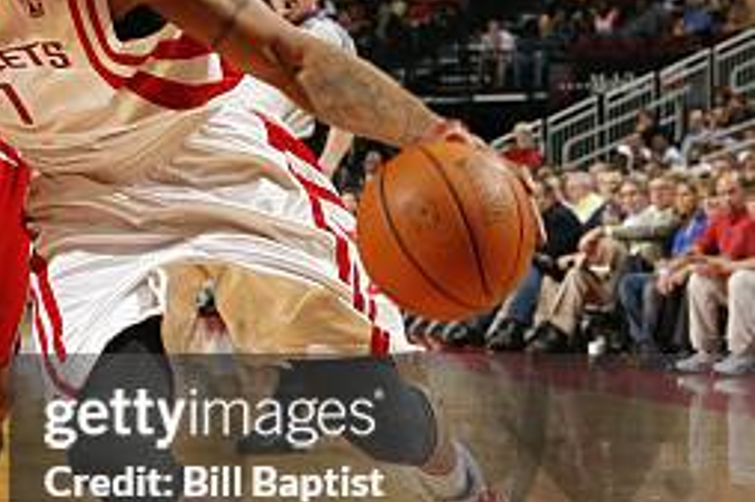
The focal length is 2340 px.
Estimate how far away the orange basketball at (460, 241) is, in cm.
328.9
